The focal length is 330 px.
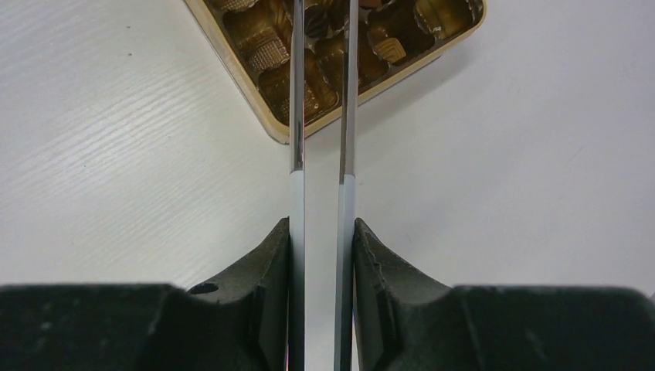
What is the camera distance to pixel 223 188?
257 millimetres

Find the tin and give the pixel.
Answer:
[232,69]

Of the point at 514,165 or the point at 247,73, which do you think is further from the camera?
the point at 514,165

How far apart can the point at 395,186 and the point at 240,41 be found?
167 millimetres

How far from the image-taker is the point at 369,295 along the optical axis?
7.7 cm

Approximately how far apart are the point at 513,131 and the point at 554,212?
8.8 cm

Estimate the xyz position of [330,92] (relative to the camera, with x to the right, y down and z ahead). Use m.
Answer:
(0.004, -0.070, 0.248)

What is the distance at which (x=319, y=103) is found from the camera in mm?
262

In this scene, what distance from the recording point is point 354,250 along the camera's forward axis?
113 mm

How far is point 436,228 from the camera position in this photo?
292mm

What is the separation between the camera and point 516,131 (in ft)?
1.020

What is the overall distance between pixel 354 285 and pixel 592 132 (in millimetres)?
346

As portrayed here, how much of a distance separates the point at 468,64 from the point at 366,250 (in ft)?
0.874

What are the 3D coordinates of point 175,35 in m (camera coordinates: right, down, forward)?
(-0.114, -0.115, 0.252)

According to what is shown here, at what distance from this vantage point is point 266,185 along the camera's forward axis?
263mm

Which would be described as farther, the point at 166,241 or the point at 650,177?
the point at 650,177

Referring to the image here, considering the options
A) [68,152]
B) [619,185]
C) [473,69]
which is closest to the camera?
[68,152]

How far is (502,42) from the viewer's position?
12.19 inches
